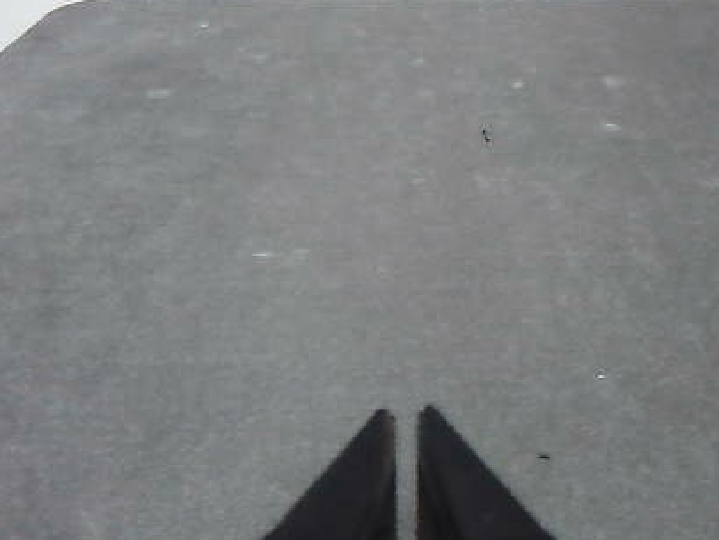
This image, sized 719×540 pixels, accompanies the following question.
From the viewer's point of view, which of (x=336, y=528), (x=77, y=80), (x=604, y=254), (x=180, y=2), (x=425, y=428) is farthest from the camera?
(x=180, y=2)

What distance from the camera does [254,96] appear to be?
0.529 metres

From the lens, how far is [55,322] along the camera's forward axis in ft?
1.118

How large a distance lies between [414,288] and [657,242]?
4.78 inches

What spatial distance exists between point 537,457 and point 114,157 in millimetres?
304

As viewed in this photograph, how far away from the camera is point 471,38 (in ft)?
2.014

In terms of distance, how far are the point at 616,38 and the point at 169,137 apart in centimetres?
34.9

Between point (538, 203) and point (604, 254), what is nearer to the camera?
point (604, 254)

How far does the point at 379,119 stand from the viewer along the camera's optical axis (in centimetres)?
49.5

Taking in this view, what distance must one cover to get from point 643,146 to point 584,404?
0.722 feet

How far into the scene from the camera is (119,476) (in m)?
0.273

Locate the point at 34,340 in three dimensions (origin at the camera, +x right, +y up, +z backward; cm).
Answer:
(-12.9, -2.8, -33.2)

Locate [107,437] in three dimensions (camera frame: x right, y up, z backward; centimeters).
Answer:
(-8.6, -5.8, -28.7)

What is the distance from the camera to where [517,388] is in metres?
0.298

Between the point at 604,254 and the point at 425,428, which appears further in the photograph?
the point at 604,254

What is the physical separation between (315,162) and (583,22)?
1.012ft

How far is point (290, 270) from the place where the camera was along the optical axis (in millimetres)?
365

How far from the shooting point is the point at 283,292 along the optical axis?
35.3 centimetres

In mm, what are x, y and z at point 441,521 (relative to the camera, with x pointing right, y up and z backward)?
(9, -28, -92)

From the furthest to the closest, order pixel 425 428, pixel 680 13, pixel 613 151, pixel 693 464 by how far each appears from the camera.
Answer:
pixel 680 13
pixel 613 151
pixel 693 464
pixel 425 428

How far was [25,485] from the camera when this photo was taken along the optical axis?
0.272m

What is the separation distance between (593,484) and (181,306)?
0.596 feet

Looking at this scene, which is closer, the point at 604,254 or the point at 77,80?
the point at 604,254
